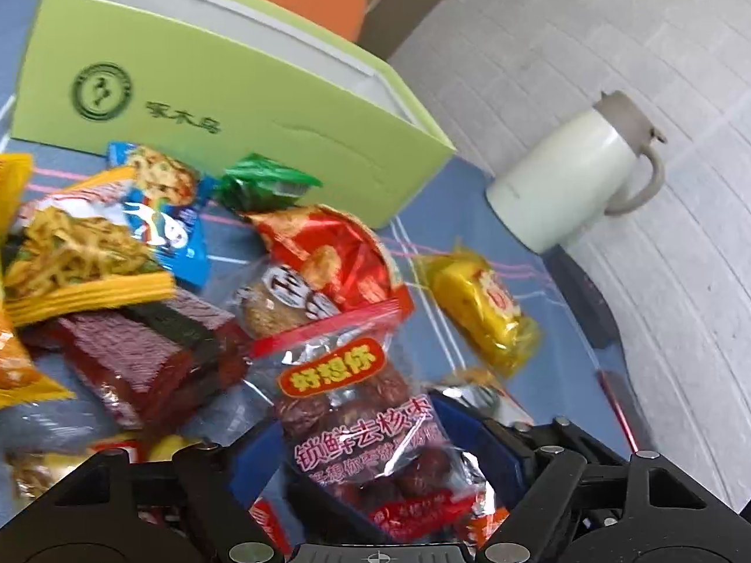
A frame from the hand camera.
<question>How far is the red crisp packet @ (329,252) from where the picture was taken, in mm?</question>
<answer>229 millimeters.</answer>
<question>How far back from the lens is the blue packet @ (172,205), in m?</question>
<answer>0.180 meters.</answer>
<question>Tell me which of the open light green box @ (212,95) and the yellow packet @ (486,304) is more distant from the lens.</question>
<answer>The yellow packet.</answer>
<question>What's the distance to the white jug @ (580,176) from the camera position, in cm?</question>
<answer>51.0 centimeters.</answer>
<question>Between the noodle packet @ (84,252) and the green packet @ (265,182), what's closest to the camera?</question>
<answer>The noodle packet.</answer>
